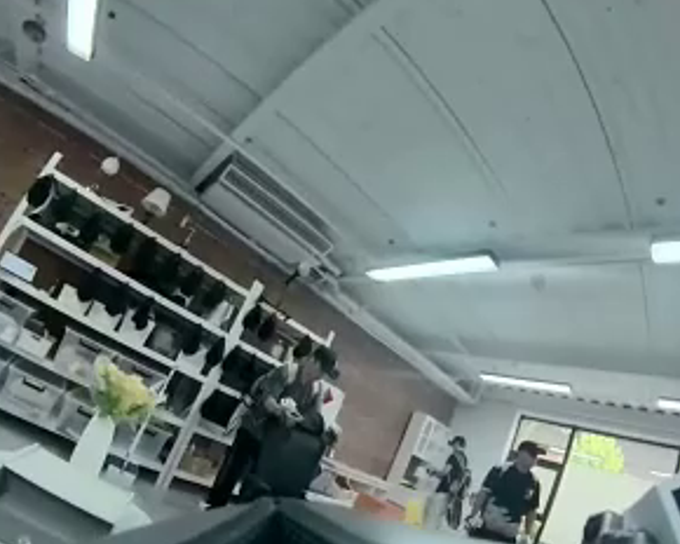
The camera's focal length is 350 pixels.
| the box at (45, 510) or point (186, 486) in front | the box at (45, 510) |
| farther item, point (542, 341) vs point (134, 102) | point (542, 341) |
| depth separation point (90, 64) to point (148, 134) | 0.8 m |
| estimated 3D distance, point (542, 341) to the box at (45, 510) | 4.6 m |
| distance camera to point (87, 329) | 2.3 m |
| depth of point (296, 491) | 2.3 m |
